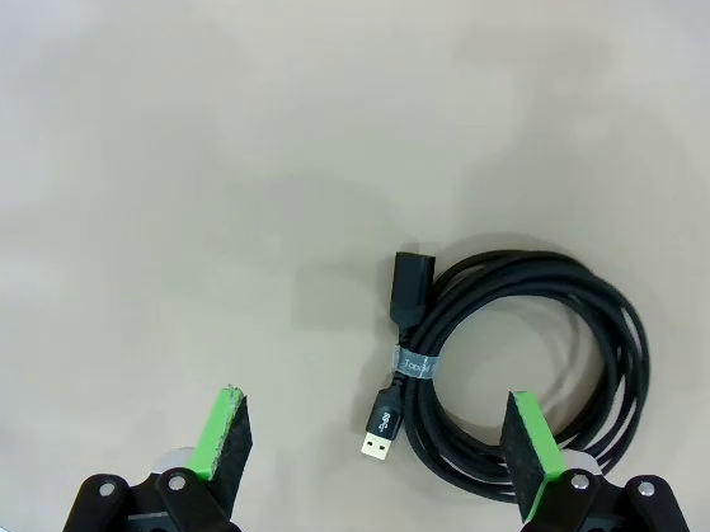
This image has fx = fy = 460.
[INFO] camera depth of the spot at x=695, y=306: 0.208 metres.
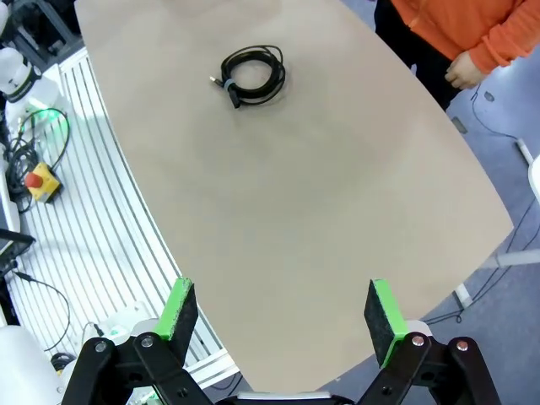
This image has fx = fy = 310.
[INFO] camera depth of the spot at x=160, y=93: 0.564 metres.
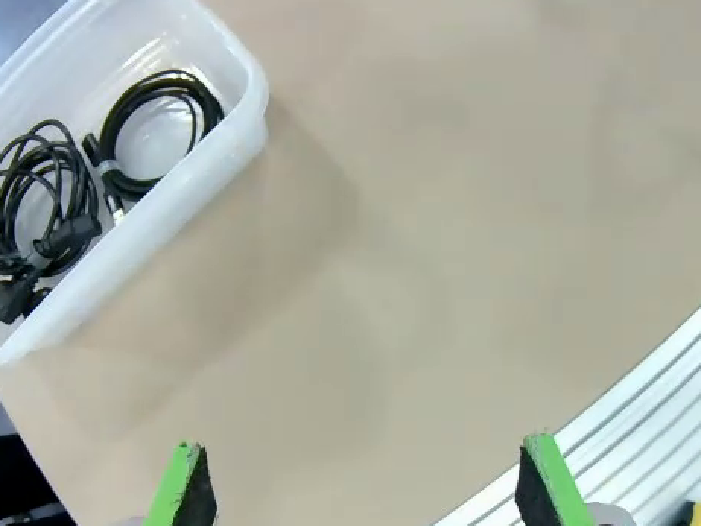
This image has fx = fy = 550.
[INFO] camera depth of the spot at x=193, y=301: 0.474 metres.
